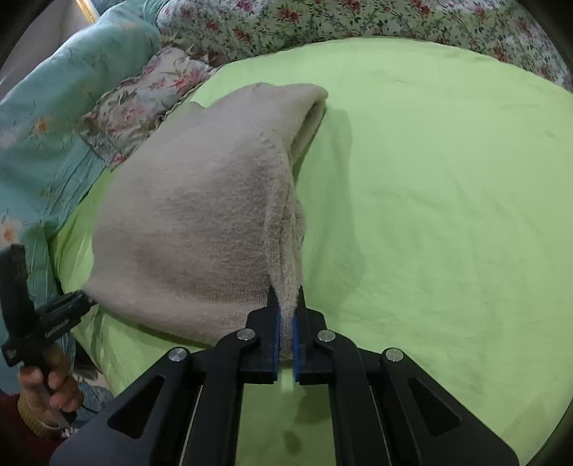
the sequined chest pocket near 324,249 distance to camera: Can't see any sequined chest pocket
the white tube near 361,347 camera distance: Not in frame
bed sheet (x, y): 448,197
